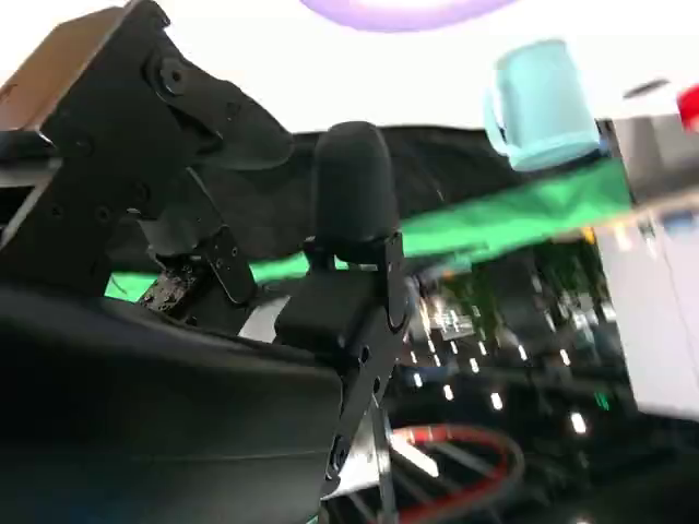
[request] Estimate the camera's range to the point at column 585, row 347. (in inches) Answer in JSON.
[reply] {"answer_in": 150.2}
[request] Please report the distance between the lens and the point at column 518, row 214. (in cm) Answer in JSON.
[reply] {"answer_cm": 99.3}
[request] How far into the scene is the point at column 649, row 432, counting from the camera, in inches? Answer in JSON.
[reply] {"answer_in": 131.1}
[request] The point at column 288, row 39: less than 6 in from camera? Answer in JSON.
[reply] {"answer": false}
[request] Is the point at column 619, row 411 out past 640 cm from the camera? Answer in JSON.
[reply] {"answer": false}
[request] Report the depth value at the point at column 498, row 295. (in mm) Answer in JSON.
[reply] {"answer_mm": 2273}
